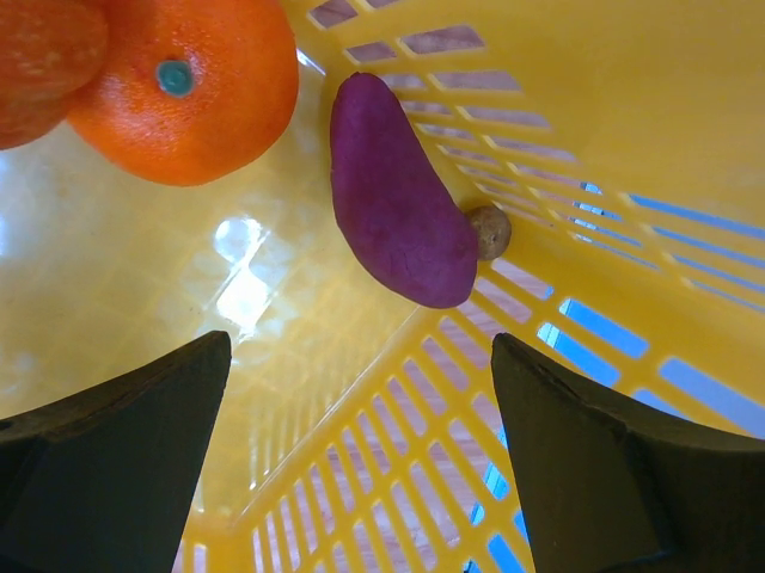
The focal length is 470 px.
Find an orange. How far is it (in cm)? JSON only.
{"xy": [185, 84], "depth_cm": 13.1}
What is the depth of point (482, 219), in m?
0.224
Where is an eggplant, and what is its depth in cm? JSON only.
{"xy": [401, 197], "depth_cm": 18.2}
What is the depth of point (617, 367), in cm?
17.3
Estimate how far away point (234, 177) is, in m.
0.200
